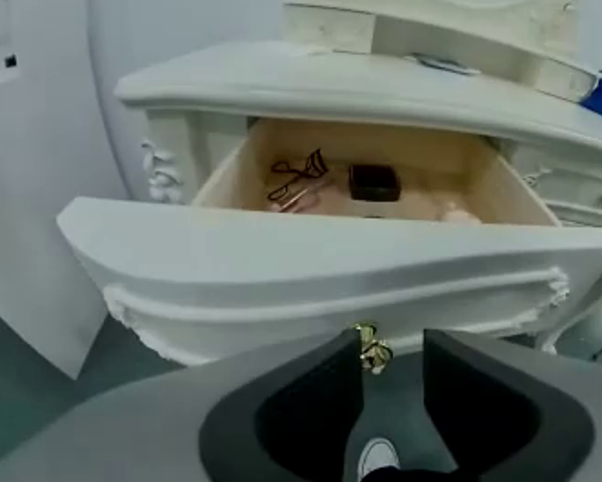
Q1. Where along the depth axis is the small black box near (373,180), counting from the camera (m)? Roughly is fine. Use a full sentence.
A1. The small black box near (373,180) is at a depth of 0.33 m.

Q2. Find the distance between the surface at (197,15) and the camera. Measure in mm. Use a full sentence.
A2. The distance from the camera to the surface at (197,15) is 550 mm.

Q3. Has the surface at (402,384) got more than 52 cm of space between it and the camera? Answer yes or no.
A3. Yes

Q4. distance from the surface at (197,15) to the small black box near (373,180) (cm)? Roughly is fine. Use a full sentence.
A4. The vector from the surface at (197,15) to the small black box near (373,180) has a length of 62 cm.

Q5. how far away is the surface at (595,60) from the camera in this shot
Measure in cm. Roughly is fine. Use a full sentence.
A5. In this image, the depth of the surface at (595,60) is roughly 36 cm.

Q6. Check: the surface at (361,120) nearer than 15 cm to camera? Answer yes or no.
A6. No

